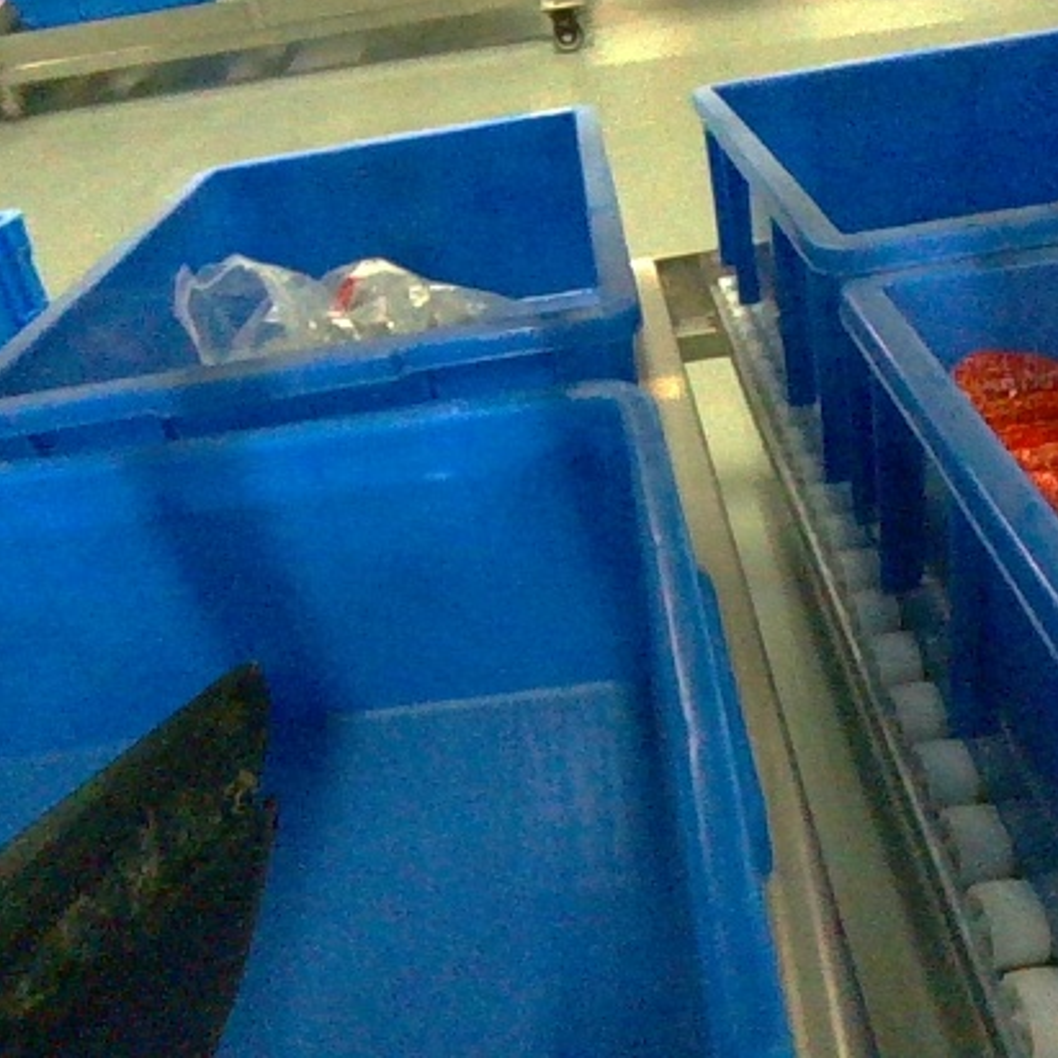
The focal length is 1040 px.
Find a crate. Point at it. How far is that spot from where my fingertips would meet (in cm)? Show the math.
Where the fingertips would meet: pixel (683, 695), depth: about 10.1 cm
Crate: pixel (101, 351), depth: about 65.1 cm
Ahead = object depth - fingertip depth = 65.1 - 10.1 = 55.0 cm
Right of the fingertips: about -31.7 cm
Down from the fingertips: about -9.2 cm
Total distance = sqrt(ahead^2 + right^2 + down^2) = sqrt(55.0^2 + (-31.7)^2 + (-9.2)^2) = 64.1 cm
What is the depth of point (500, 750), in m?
0.460
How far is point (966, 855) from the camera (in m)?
0.414
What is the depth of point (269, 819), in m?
0.090
